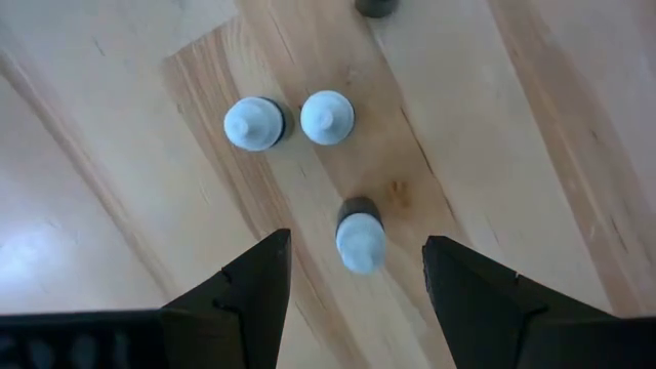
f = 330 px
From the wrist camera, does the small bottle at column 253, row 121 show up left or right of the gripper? Pretty sure it's left.
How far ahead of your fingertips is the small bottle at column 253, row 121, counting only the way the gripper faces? The small bottle at column 253, row 121: 5 millimeters.
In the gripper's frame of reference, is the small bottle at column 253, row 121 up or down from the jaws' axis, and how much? It's 40 millimeters up.
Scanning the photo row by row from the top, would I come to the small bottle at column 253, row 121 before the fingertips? Yes.
